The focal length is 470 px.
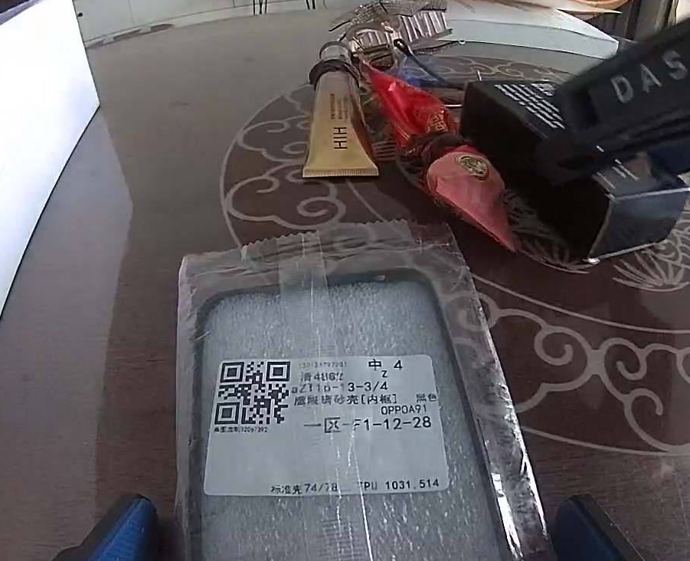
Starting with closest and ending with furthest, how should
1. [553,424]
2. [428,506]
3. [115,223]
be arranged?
1. [428,506]
2. [553,424]
3. [115,223]

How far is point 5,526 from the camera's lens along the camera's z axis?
10.5 centimetres

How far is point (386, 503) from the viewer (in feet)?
0.349

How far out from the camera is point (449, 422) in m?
0.123

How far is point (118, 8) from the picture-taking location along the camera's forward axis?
2448mm

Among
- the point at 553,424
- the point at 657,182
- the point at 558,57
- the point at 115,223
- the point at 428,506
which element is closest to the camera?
the point at 428,506

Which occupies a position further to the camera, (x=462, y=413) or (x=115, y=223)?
(x=115, y=223)

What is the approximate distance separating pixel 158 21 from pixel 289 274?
10.371ft

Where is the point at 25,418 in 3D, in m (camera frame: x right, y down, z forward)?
(-0.111, 0.042, 0.132)

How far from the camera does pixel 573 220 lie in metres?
0.169

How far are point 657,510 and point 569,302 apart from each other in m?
0.083

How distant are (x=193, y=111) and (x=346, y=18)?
128 mm

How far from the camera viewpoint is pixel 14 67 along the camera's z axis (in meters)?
0.183

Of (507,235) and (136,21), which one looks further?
(136,21)

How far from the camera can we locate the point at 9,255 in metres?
0.182

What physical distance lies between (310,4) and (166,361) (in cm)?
295.8

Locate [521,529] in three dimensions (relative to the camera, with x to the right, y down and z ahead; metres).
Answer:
(0.045, 0.060, 0.100)

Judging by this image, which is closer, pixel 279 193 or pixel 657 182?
pixel 657 182

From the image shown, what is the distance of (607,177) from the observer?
0.156 meters

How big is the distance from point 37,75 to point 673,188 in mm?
321

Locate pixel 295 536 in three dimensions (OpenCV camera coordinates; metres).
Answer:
(-0.012, 0.060, 0.100)

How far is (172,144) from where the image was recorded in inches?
10.03

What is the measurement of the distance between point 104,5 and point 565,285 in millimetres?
3321
